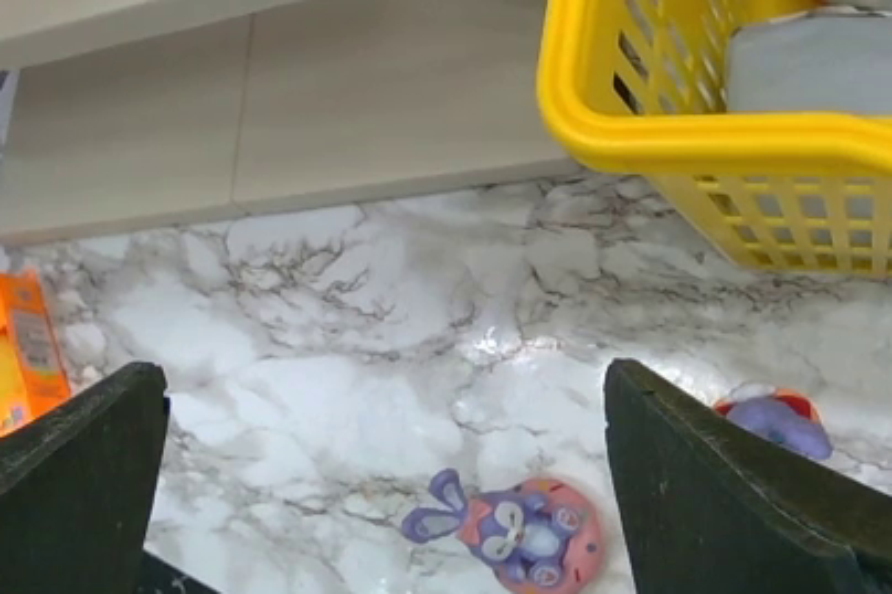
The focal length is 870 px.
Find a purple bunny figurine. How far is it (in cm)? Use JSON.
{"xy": [535, 531], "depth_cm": 43.4}
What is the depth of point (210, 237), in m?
0.610
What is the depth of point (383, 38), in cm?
56.4
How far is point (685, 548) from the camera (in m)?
0.104
